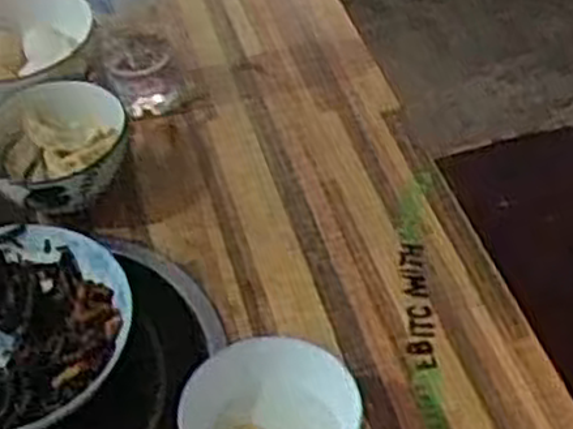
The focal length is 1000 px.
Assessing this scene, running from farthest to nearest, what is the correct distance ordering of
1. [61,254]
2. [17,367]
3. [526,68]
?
1. [526,68]
2. [61,254]
3. [17,367]

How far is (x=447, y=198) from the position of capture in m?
0.85

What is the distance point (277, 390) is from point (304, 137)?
1.038 ft

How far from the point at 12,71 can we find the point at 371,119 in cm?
34.4

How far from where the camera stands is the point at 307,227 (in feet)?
2.70

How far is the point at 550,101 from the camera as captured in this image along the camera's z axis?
7.200 feet

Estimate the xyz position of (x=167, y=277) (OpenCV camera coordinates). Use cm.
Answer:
(-9.4, 5.0, 79.1)

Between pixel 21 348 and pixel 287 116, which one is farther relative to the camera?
pixel 287 116

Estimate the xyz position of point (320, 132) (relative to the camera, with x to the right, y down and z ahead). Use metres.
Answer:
(0.031, -0.075, 0.917)

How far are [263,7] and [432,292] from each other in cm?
42.9

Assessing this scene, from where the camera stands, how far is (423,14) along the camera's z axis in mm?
2600

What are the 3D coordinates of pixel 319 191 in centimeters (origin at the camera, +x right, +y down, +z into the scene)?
(2.8, -2.0, 85.8)

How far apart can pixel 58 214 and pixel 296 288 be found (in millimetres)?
225

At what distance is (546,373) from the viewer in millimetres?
706

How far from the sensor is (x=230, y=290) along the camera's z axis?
778mm

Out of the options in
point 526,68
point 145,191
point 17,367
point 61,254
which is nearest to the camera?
point 17,367

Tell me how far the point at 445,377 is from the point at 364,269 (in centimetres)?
11.7

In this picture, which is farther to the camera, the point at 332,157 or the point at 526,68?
the point at 526,68

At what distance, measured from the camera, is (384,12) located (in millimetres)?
2542

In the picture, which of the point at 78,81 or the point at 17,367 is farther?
the point at 78,81

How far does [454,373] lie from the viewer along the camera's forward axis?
2.337 ft

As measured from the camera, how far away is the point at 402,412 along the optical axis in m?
0.69

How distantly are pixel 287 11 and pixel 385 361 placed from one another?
1.570 ft
